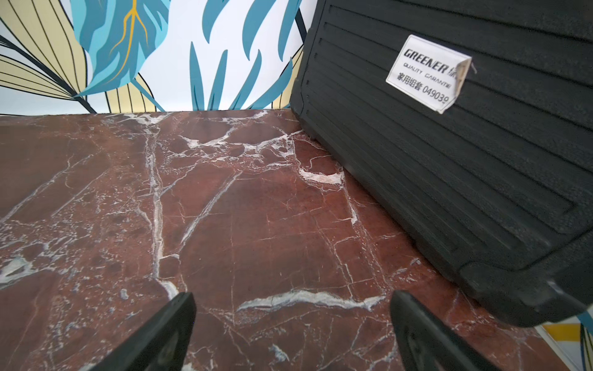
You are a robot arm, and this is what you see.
The distance from the camera to the spot at pixel (x=176, y=100) is 0.395 meters.
The estimated distance from the spot at pixel (x=518, y=68) to the spot at pixel (x=346, y=151) is 0.156 meters.
Of the spot at pixel (x=156, y=37) and the spot at pixel (x=518, y=68), the camera is closer to the spot at pixel (x=518, y=68).
The distance from the camera to the spot at pixel (x=107, y=59) comes out to 0.332 meters.
